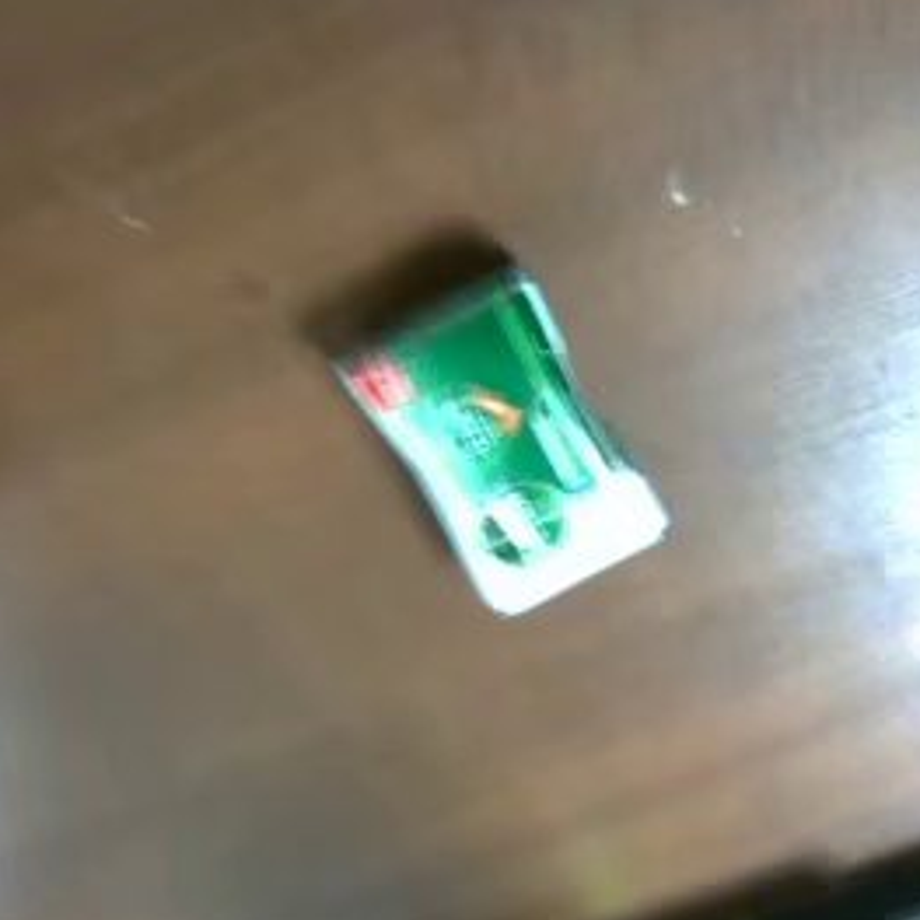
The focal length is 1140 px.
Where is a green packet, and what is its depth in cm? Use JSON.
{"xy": [463, 383], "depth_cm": 30.4}
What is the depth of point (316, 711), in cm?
37.4
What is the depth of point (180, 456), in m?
0.341
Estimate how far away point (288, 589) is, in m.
0.358
